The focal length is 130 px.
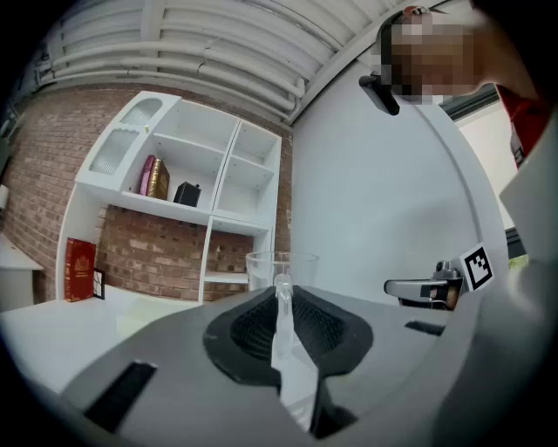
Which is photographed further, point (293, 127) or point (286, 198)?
point (293, 127)

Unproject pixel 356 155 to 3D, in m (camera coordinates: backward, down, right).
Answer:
(-0.706, -0.418, 0.472)

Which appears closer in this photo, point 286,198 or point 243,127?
point 243,127

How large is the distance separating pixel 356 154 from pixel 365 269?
67.1cm

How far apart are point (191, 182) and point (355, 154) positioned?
102.6 cm

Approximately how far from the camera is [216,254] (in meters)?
0.760

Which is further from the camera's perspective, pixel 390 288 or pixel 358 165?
pixel 358 165

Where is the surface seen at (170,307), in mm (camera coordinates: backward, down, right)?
(-456, 407, -526)

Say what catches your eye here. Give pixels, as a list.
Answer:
- red book (79,270)

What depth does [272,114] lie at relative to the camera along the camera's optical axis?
1.305 metres

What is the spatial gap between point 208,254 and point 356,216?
878mm

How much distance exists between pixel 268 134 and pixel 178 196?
68.5 cm

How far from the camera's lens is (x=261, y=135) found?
809 mm

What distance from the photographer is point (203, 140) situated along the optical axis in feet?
2.494

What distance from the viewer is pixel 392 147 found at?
51.4cm

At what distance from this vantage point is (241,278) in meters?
0.565

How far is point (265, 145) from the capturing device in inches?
34.95

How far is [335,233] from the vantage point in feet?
2.439
